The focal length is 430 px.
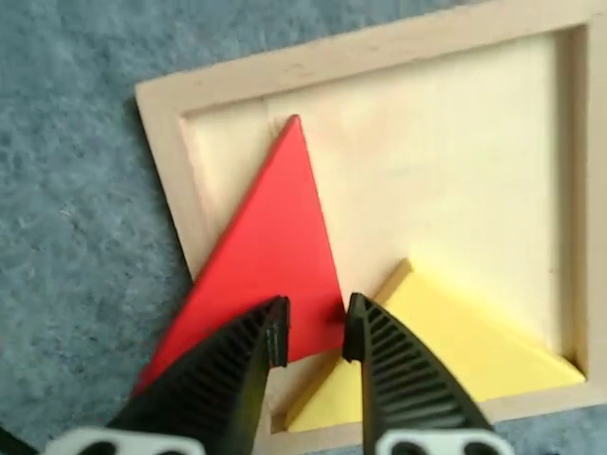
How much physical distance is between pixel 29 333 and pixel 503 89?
0.156m

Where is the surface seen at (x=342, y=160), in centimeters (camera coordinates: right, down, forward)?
(0.7, -1.8, 11.6)

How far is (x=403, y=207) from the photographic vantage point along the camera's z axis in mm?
120

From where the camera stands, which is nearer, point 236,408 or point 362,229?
point 236,408

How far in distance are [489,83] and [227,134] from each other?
69 millimetres

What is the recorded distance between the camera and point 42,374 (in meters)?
0.142

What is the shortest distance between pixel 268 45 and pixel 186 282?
0.237ft

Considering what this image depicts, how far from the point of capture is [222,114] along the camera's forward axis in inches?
4.40

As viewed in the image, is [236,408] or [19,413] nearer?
[236,408]

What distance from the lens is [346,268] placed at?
12.7cm

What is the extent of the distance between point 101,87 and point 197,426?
0.087 metres

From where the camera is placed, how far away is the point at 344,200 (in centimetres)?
12.0

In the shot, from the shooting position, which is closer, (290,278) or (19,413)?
(290,278)

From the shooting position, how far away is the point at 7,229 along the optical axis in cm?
12.4

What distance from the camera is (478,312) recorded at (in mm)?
123

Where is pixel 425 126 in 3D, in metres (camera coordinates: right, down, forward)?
(0.029, -0.027, 0.113)

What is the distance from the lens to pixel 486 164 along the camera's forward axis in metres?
0.116

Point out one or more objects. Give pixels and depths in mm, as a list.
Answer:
- wooden tray [333, 56]: 102 mm
- red triangle [266, 257]: 117 mm
